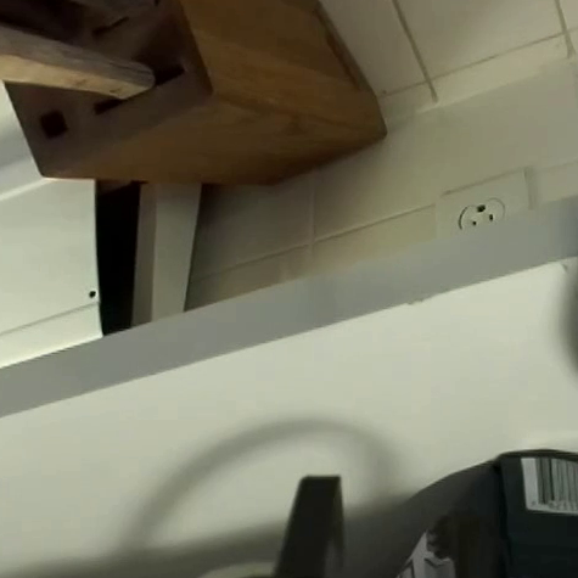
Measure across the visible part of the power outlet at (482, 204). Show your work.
Physical size ≈ 7.0 cm
Edge pixels: (437, 218), (529, 190)
Size in pixels = √((529 - 437)² + (218 - 190)²) = 96 px
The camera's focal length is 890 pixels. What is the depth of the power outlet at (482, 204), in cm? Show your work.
Depth = focal length · physical size / size in pixels = 890 · 7.0 / 96 = 64.9 cm
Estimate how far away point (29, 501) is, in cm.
28.3
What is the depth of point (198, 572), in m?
0.329
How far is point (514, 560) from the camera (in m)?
0.245
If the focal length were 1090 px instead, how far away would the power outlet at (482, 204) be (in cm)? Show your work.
Depth = focal length · physical size / size in pixels = 1090 · 7.0 / 96 = 79.5 cm
